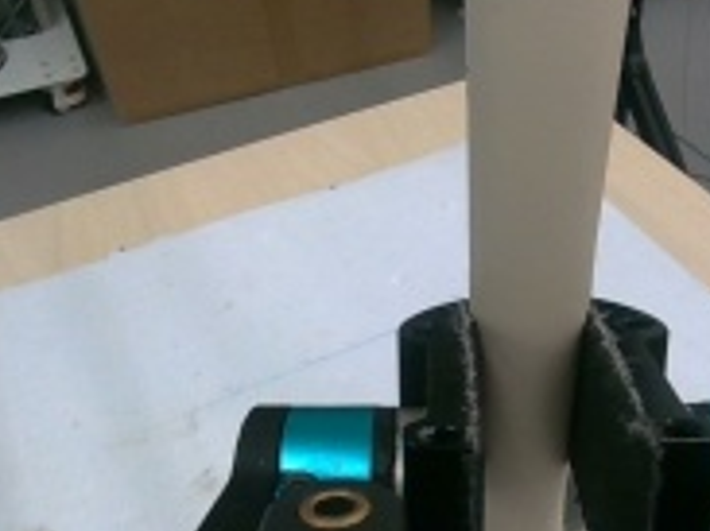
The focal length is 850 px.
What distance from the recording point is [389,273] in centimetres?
45.1

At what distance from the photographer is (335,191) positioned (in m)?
0.514

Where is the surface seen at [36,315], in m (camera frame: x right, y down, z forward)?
(-0.163, 0.027, 0.454)

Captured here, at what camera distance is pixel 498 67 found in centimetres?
8.5

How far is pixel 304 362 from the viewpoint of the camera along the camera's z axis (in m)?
0.408

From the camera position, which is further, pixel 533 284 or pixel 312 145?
pixel 312 145

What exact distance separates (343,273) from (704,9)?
2014 millimetres

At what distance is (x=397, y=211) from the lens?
0.493 meters

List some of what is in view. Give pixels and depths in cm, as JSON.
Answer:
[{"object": "handle", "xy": [548, 114], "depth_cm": 8.5}]

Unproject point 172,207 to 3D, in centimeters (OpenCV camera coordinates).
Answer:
(-11.1, -3.5, 54.4)

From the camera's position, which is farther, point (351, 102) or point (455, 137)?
point (351, 102)

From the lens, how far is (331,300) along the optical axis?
44.0 centimetres

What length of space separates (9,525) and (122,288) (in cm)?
14.6

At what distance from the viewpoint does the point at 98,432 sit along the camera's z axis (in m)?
0.388

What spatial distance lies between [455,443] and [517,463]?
3.5 cm

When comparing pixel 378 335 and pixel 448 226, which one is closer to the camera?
pixel 378 335

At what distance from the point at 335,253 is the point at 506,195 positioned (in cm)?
38.0

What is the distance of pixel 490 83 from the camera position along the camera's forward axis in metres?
0.086
